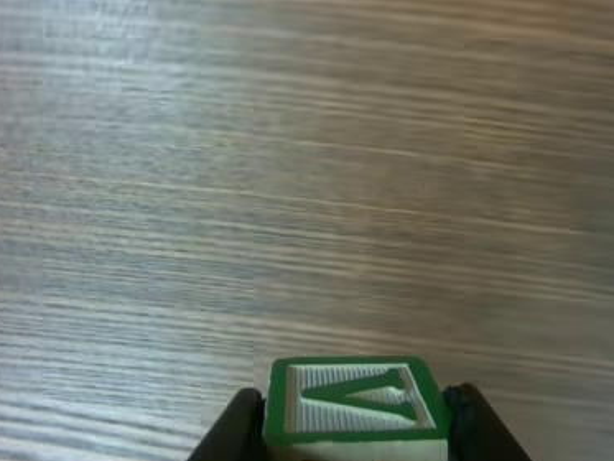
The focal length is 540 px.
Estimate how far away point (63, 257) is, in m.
0.147
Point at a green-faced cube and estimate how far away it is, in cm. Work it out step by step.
Pixel: (356, 423)
Opposite edges: (265, 441), (446, 441)
Size in pixels = 446 − 265 = 181 px
Real size ≈ 2.6 cm
Depth = focal length × real size ÷ size in pixels = 540 × 2.6 ÷ 181 = 7.8 cm
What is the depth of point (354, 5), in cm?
13.1
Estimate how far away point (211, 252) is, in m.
0.144
